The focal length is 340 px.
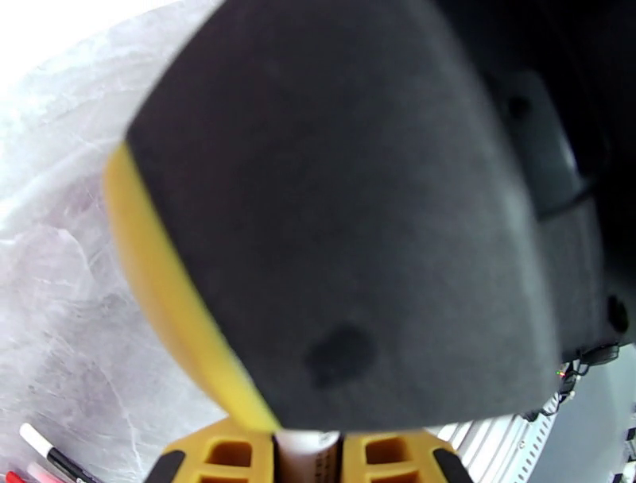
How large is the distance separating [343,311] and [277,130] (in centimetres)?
1.6

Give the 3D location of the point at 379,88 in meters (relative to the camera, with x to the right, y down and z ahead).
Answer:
(0.006, -0.014, 0.025)

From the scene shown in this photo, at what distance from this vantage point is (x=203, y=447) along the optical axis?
0.064 metres

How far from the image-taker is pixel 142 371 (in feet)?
0.710

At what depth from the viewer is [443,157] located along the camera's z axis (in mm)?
24

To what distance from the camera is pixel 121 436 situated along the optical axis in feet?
0.620

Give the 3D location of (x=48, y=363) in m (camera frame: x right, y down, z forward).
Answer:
(-0.212, 0.091, 0.190)

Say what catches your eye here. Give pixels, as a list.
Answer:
- held pen [305,440]

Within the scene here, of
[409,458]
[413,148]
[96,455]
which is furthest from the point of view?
[96,455]

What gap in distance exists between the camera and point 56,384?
0.609 feet

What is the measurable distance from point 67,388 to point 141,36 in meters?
0.466

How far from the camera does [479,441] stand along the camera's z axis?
26.2 cm

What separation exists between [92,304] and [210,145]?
10.28 inches

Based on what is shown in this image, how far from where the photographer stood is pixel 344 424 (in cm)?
3.2

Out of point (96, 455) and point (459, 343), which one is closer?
point (459, 343)

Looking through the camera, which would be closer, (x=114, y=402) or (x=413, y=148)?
(x=413, y=148)

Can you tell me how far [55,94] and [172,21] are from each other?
8.85 inches

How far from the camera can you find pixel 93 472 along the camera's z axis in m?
0.166
